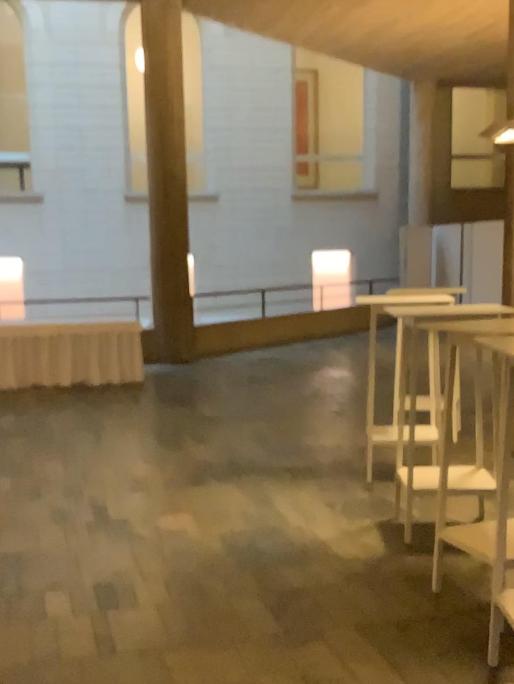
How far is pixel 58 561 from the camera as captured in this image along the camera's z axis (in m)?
4.42

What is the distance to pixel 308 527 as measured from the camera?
4.90 m

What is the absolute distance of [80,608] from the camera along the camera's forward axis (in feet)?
12.6

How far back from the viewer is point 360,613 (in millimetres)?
3749

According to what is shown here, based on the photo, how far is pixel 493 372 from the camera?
332 cm

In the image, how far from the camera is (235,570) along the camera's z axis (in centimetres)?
429

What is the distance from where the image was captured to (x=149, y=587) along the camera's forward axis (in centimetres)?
408

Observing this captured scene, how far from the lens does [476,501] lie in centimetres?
392

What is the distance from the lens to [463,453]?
4034mm
